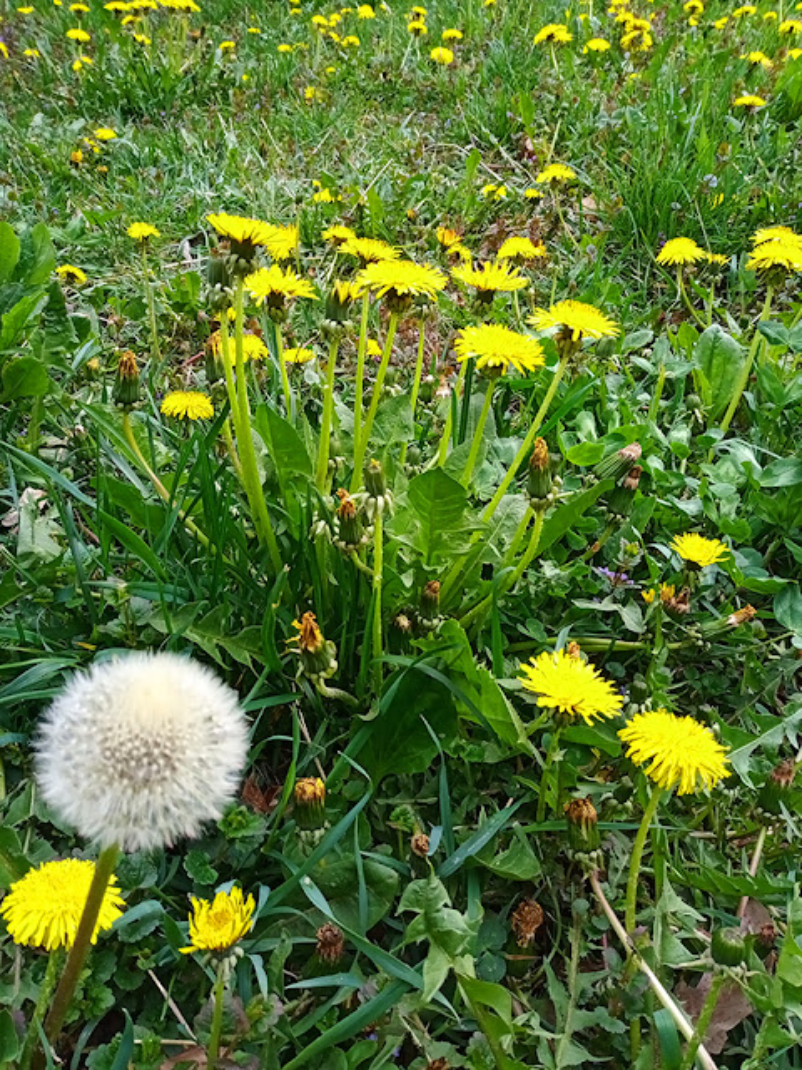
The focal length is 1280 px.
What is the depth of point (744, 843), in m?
0.460
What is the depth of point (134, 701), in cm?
29.6
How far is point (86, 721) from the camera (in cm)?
30.1
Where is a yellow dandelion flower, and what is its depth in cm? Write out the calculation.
Location: (675, 751)
Endpoints: (625, 728), (729, 774)
Size in the image = sqrt((729 - 625)^2 + (774 - 728)^2) = 114 px
Real size ≈ 3.5 cm
Depth = focal length * real size / size in the image = 1280 * 3.5 / 114 = 39.3 cm
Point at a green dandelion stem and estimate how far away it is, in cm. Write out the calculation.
Location: (81, 942)
Endpoints: (49, 1040), (114, 843)
Size in the image = sqrt((114 - 49)^2 + (1040 - 843)^2) = 207 px
Real size ≈ 5.2 cm
Depth = focal length * real size / size in the image = 1280 * 5.2 / 207 = 32.2 cm
